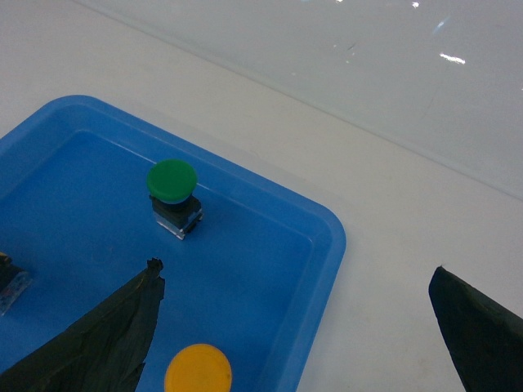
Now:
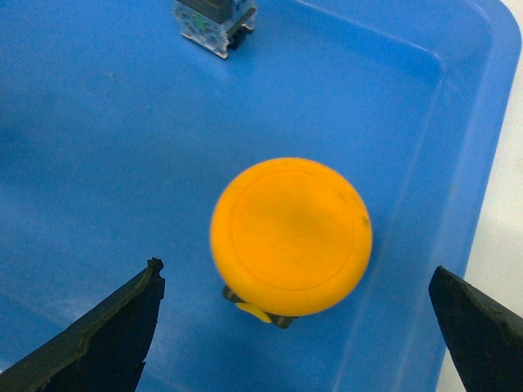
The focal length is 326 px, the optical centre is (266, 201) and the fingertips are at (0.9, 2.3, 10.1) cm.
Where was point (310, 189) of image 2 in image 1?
[206, 362]
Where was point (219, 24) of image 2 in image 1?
[179, 229]
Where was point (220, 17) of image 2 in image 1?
[180, 226]
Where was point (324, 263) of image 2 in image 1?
out of view
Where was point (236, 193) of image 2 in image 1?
[176, 363]
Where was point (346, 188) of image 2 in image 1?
[222, 359]
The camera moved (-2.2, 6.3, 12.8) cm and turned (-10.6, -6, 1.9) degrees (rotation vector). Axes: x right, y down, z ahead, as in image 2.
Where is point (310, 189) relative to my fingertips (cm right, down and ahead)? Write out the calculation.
In image 1: (206, 362)
Lens distortion: small
With the camera's turn undone = (206, 362) rotated by (10.6, 6, -1.9) degrees = (248, 292)
Shift in y = 292 − 189 = 103 px
Pixels from centre = 292 − 201 = 91 px
Depth = (focal length × move down − pixels from centre × move ahead) / shift = (326 × 6.3 − 91 × 12.8) / 103 = (2053.8 − 1164.8) / 103 = 889 / 103 = 8.6 cm
Right of the camera = (x − centre x) × depth / focal length = (310 − 266) × 8.6 / 326 = 1.2 cm
Down from the camera = (y − centre y) × depth / focal length = (189 − 201) × 8.6 / 326 = -0.3 cm
Offset = (right, down, depth) − fingertips = (1.2, -0.3, 8.6) − (0.9, 2.3, 10.1) = (0.3, -2.6, -1.5) cm
If I closed now, would that point be between the fingertips? no
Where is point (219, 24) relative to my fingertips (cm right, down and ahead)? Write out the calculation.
In image 1: (179, 229)
Lens distortion: small
With the camera's turn undone = (179, 229) rotated by (10.6, 6, -1.9) degrees = (215, 171)
Shift in y = 171 − 24 = 147 px
Pixels from centre = 171 − 201 = -30 px
Depth = (focal length × move down − pixels from centre × move ahead) / shift = (326 × 6.3 − (-30) × 12.8) / 147 = (2053.8 − (-384)) / 147 = 2437.8 / 147 = 16.6 cm
Right of the camera = (x − centre x) × depth / focal length = (219 − 266) × 16.6 / 326 = -2.4 cm
Down from the camera = (y − centre y) × depth / focal length = (24 − 201) × 16.6 / 326 = -9.0 cm
Offset = (right, down, depth) − fingertips = (-2.4, -9.0, 16.6) − (0.9, 2.3, 10.1) = (-3.3, -11.3, 6.5) cm
If I closed now, would that point be between the fingertips? no
